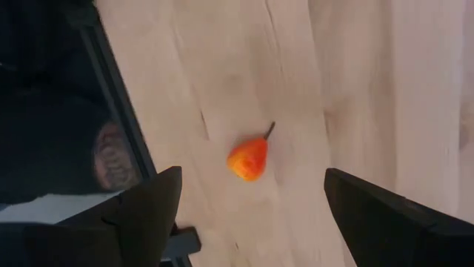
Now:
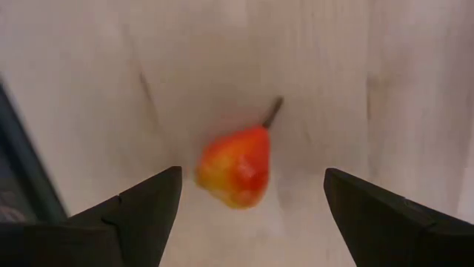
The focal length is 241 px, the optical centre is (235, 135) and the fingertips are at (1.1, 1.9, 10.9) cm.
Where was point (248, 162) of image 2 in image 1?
[253, 157]
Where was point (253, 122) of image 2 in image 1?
[258, 135]
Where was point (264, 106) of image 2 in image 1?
[264, 126]
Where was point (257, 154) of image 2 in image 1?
[259, 153]
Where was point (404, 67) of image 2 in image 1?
[346, 104]
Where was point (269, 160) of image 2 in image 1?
[266, 157]
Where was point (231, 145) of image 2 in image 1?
[245, 148]
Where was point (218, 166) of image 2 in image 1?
[237, 159]
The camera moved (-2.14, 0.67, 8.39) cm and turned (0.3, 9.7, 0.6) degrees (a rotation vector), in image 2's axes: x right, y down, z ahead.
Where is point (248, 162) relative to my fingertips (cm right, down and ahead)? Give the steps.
Same point in image 1: (253, 157)
Lens distortion: small
Without the rotation = (253, 157) rotated by (-0.3, -9.7, -0.6) degrees = (212, 158)
Disparity in x = 212 - 248 = -36 px
Pixels from centre = 212 - 235 = -23 px
Depth = (focal length · move right - pixels from centre · move ahead) / disparity = (241 · (-2.14) - (-23) · 8.39) / (-36) = (-515.74 - (-192.97)) / (-36) = -322.77 / (-36) = 9.0 cm
Right of the camera = (x - centre x) · depth / focal length = (248 - 235) · 9.0 / 241 = 0.5 cm
Down from the camera = (y - centre y) · depth / focal length = (162 - 135) · 9.0 / 241 = 1.0 cm
From the fingertips = (right, down, depth) - fingertips = (0.5, 1.0, 9.0) - (1.1, 1.9, 10.9) = (-0.6, -0.9, -1.9) cm
Between the fingers? maybe
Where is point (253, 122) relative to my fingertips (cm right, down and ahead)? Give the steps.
Same point in image 1: (258, 135)
Lens distortion: small
Without the rotation = (258, 135) rotated by (-0.3, -9.7, -0.6) degrees = (217, 136)
Disparity in x = 217 - 253 = -36 px
Pixels from centre = 217 - 235 = -18 px
Depth = (focal length · move right - pixels from centre · move ahead) / disparity = (241 · (-2.14) - (-18) · 8.39) / (-36) = (-515.74 - (-151.02)) / (-36) = -364.72 / (-36) = 10.1 cm
Right of the camera = (x - centre x) · depth / focal length = (253 - 235) · 10.1 / 241 = 0.8 cm
Down from the camera = (y - centre y) · depth / focal length = (122 - 135) · 10.1 / 241 = -0.5 cm
From the fingertips = (right, down, depth) - fingertips = (0.8, -0.5, 10.1) - (1.1, 1.9, 10.9) = (-0.3, -2.4, -0.8) cm
Between the fingers? no
